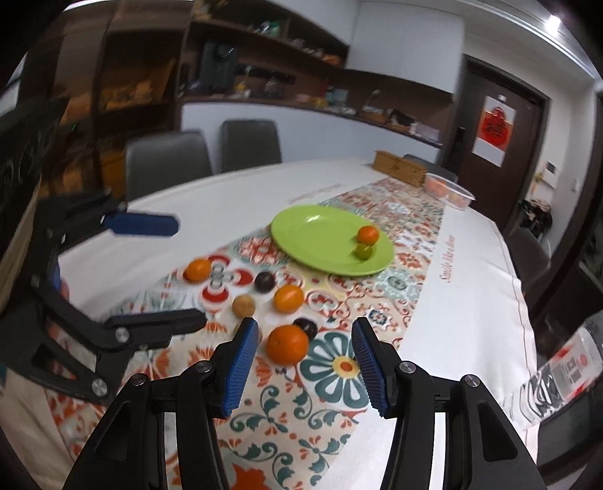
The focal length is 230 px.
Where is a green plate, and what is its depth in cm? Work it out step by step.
Location: (317, 235)
Opposite edges: (272, 220), (391, 260)
Apparent span = sqrt((391 - 272)**2 + (260 - 220)**2) = 126 px
Actual span ~ 21.5 cm
Distance from the camera = focal length * actual span / apparent span = 230 * 21.5 / 126 = 39.2 cm
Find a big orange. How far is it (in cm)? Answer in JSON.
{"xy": [287, 342], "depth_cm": 19.8}
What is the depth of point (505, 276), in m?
0.454
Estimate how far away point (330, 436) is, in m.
0.160
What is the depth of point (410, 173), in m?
0.946
